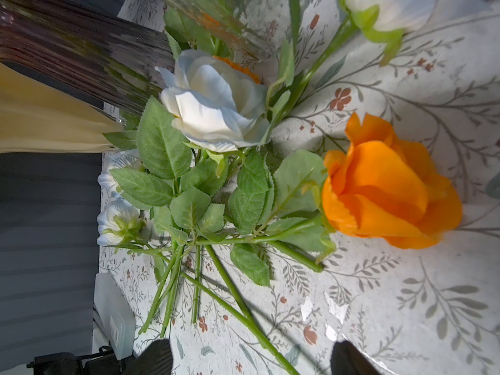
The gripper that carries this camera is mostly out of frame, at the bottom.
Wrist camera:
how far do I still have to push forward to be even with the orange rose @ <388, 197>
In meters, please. Approx. 0.036 meters.
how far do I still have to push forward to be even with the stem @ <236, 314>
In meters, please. Approx. 0.103 meters.
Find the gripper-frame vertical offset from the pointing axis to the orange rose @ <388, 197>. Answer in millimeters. Move 46 millimeters up.
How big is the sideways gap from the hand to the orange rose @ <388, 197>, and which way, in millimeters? Looks like 58 millimeters to the right.
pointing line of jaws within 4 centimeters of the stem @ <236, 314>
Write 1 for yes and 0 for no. 0
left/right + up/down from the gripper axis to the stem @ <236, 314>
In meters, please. The gripper should go 0.018 meters to the left and 0.093 meters down.
